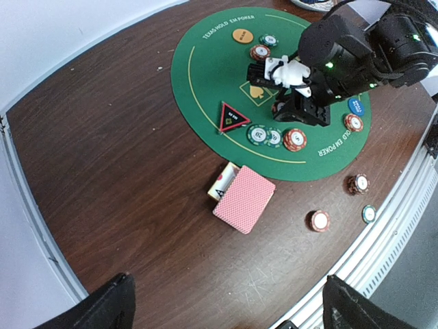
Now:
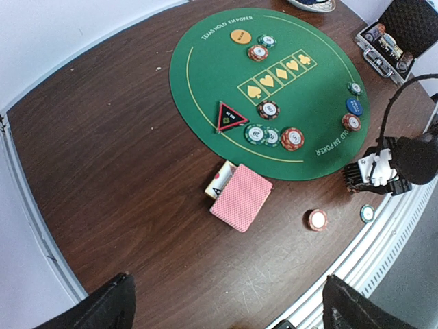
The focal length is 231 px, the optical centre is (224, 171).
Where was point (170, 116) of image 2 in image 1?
[172, 117]
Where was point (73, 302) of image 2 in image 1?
[74, 302]
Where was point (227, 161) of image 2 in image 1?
[230, 162]
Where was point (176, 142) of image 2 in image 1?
[179, 143]
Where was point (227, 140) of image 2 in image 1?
[230, 141]
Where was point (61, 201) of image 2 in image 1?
[63, 203]
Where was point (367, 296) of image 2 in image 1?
[368, 296]
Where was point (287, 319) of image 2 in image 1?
[290, 319]
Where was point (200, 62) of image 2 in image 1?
[201, 61]
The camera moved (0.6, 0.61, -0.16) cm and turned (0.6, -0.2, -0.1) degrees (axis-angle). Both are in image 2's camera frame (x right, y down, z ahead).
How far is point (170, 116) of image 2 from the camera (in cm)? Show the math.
In image 1: (172, 117)
Lens distortion: small
Without the rotation = (172, 117) rotated by (-0.6, 0.2, 0.1) degrees = (173, 119)
Parallax in x = 173 − 170 = 3 px, too small to triangulate
Depth by eye ≈ 41.5 cm
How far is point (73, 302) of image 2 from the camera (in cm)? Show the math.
In image 1: (74, 302)
Lens distortion: too large to triangulate
Depth by eye ≈ 32.8 cm
